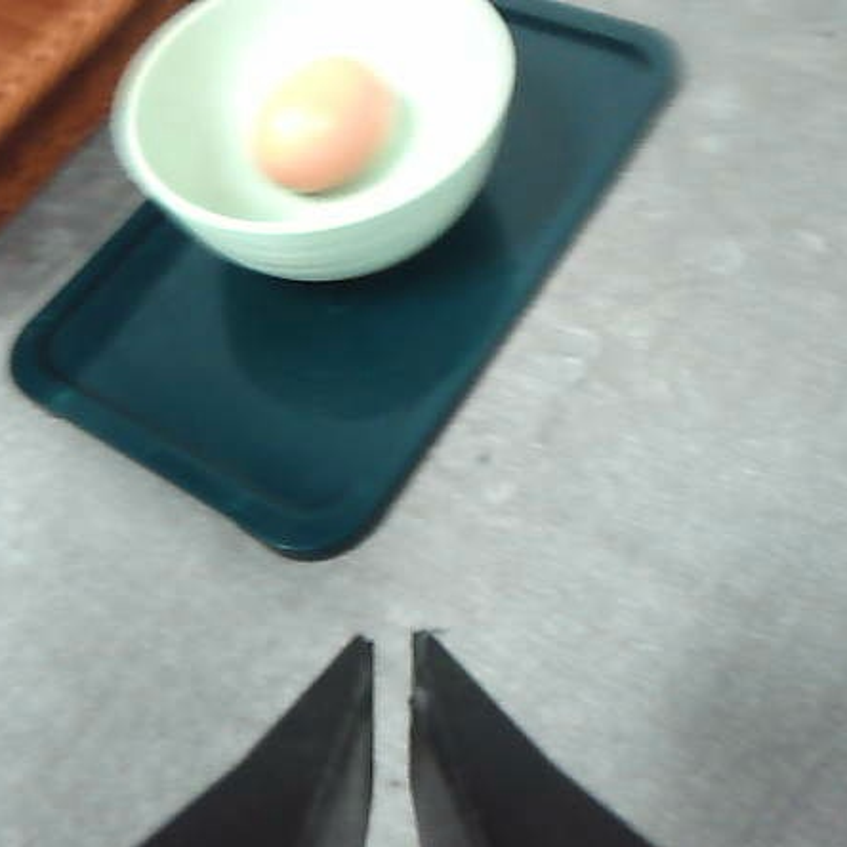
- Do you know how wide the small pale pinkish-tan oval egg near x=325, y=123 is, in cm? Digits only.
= 5.5
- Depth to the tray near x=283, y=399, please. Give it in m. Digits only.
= 0.305
